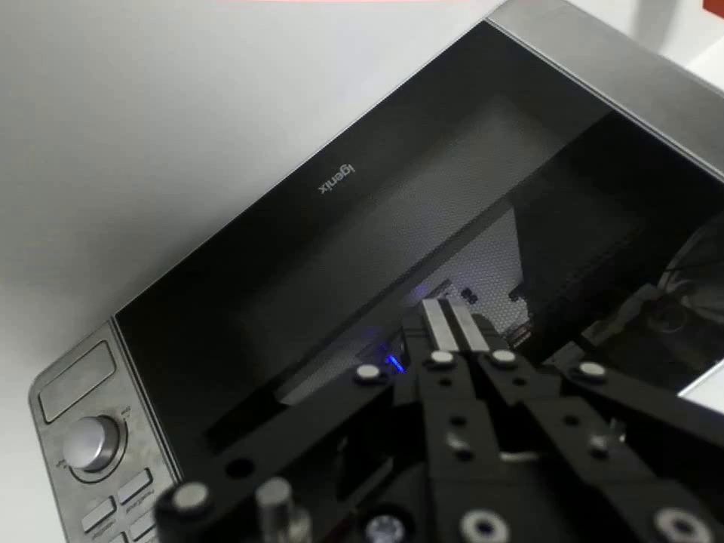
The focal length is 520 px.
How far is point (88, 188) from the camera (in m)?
0.288
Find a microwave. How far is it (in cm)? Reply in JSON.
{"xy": [555, 189], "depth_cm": 28.5}
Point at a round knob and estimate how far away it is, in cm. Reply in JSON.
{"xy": [93, 432], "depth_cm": 30.7}
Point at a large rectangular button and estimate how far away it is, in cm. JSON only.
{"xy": [75, 381], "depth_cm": 34.1}
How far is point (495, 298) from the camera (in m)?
0.275
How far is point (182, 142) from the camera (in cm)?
29.9
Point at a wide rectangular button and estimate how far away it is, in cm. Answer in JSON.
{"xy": [139, 481], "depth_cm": 29.6}
